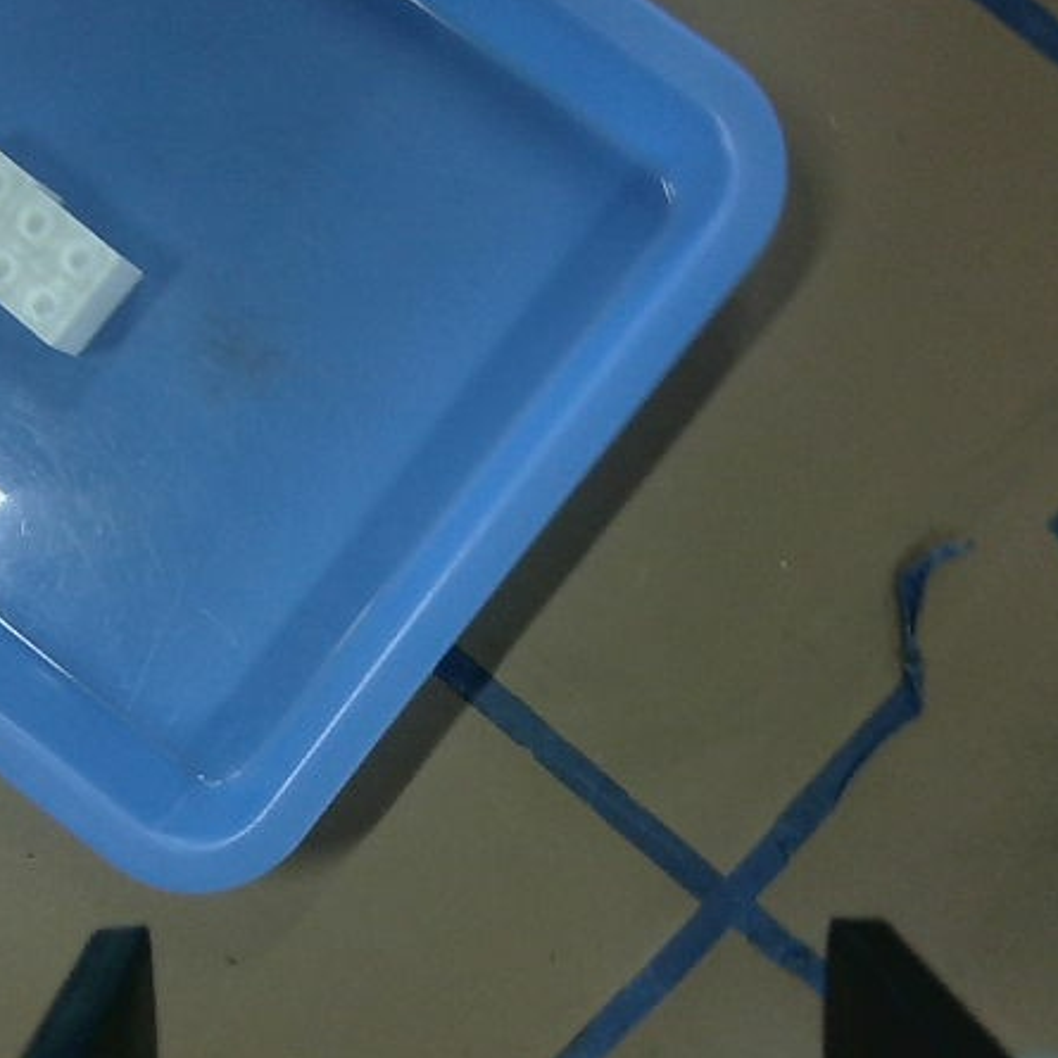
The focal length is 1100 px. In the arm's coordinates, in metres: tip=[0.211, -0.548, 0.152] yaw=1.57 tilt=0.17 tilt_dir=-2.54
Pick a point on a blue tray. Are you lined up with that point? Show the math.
Blue tray: pixel (436, 217)
Going straight down, the gripper lands at: (501, 781)
Error right in the image ≈ -0.015 m
Error up in the image ≈ 0.160 m
Image right, in the arm's axes = (cos(yaw), sin(yaw)) = (cos(1.57), sin(1.57)) = (0.001, 1.000)
Image up, in the arm's axes = (-sin(yaw), cos(yaw)) = (-1.000, 0.001)
Move = error right × image right + error up × image up = -0.015 × (0.001, 1.000) + 0.160 × (-1.000, 0.001) = (-0.160, -0.015) m
Target = tip + move = (0.211, -0.548) + (-0.160, -0.015) = (0.051, -0.563) m
Length of the move = √((-0.160)² + (-0.015)²) = 0.161 m
Lined up (within 0.02 m)? 0.161 ≥ 0.02, so no
